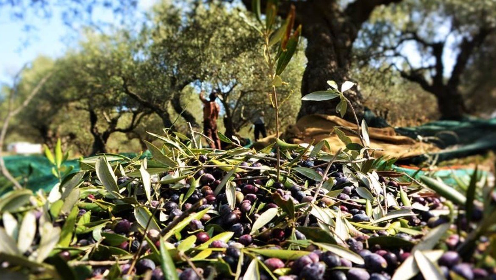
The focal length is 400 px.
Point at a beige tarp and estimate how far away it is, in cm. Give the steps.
Position in the image: (328, 125)
Edge pixels: (255, 143), (436, 149)
Size in the image = √((436 - 255)² + (149 - 143)²) = 181 px
Real size ≈ 190.0 cm
Distance from the camera = focal length · real size / size in the image = 400 · 190.0 / 181 = 419.9 cm
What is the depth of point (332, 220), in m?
1.67
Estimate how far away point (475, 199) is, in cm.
131.4
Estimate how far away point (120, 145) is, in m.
4.15
